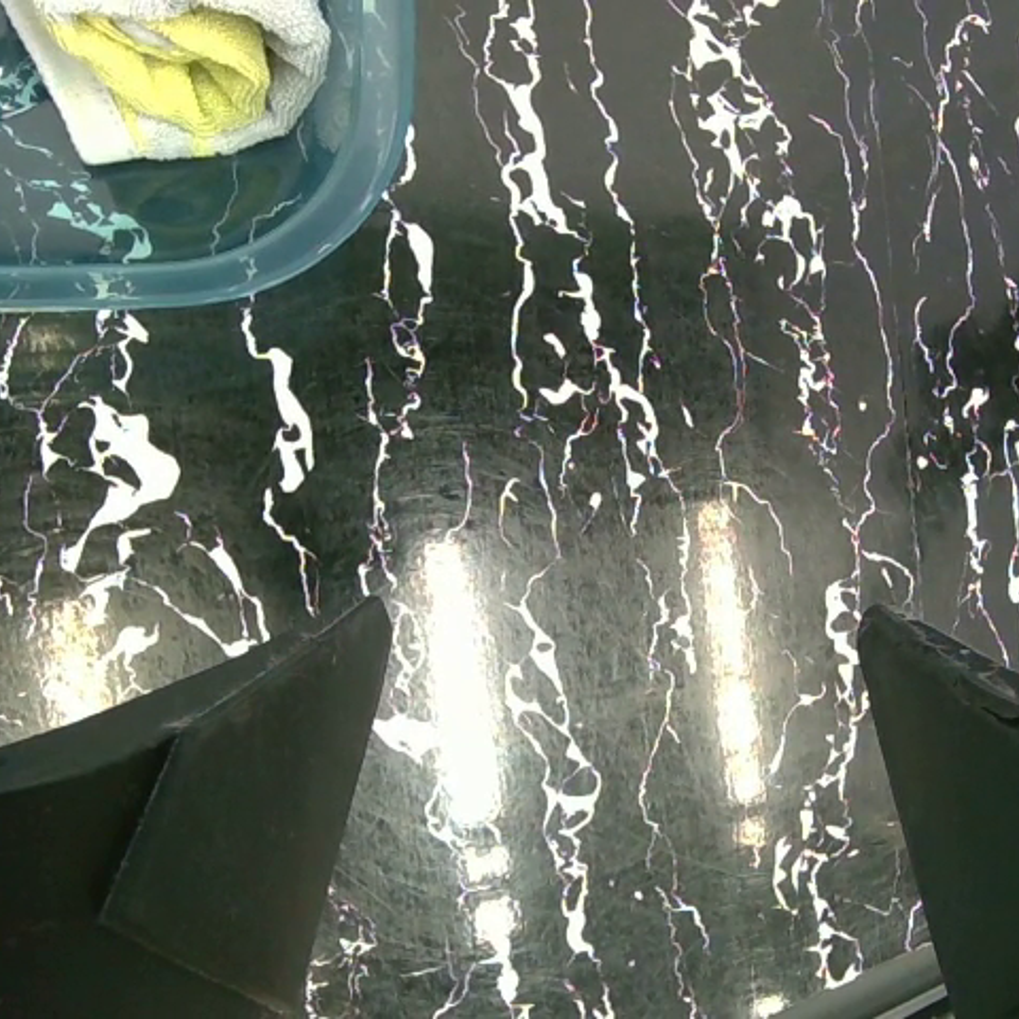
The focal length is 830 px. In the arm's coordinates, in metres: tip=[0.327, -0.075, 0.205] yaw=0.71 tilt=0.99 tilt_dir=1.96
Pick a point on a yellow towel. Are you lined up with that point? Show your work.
Yellow towel: pixel (194, 73)
Spot straight below the gripper: (411, 586)
Offset right in the image ≈ -0.082 m
Offset up in the image ≈ 0.169 m
Image right, in the arm's axes = (cos(yaw), sin(yaw)) = (cos(0.71), sin(0.71)) = (0.758, 0.652)
Image up, in the arm's axes = (-sin(yaw), cos(yaw)) = (-0.652, 0.758)
Move = offset right × image right + offset up × image up = -0.082 × (0.758, 0.652) + 0.169 × (-0.652, 0.758) = (-0.172, 0.075) m
Target = tip + move = (0.327, -0.075) + (-0.172, 0.075) = (0.155, 0.000) m
Distance to move = √((-0.172)² + 0.075²) = 0.188 m
Lined up (within 0.02 m)? 0.188 ≥ 0.02, so no
